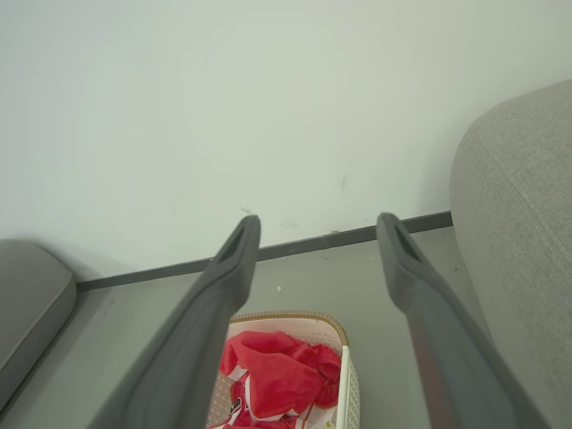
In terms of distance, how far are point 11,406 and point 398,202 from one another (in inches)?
47.61

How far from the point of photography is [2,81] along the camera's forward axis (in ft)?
2.053

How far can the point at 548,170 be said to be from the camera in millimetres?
256

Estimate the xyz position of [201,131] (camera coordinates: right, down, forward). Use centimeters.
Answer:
(-17.5, -17.1, 63.6)

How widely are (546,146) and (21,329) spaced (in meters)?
1.215

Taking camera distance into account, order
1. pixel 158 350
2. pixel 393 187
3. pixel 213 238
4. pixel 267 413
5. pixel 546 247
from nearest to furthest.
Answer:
pixel 158 350 < pixel 546 247 < pixel 267 413 < pixel 393 187 < pixel 213 238

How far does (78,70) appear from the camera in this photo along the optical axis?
0.591 metres

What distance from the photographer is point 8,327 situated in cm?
78.3

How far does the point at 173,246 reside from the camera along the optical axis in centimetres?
89.4

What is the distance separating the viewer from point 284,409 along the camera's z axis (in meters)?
0.432

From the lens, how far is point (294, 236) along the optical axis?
79.2 cm

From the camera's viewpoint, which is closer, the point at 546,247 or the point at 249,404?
the point at 546,247

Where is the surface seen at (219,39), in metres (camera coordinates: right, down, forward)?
(-0.111, -0.293, 0.518)

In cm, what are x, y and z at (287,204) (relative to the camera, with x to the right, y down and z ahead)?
(0.4, -2.5, 72.3)

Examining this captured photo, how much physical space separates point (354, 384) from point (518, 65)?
0.571 m

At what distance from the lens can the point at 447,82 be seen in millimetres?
496

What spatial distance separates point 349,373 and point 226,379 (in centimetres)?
26.5

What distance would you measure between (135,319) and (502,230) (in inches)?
38.36

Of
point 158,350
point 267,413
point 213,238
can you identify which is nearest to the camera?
point 158,350

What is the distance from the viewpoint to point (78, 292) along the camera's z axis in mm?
1175

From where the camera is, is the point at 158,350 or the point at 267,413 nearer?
the point at 158,350

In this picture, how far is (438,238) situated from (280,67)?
0.518m

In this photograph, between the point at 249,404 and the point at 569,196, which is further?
the point at 249,404
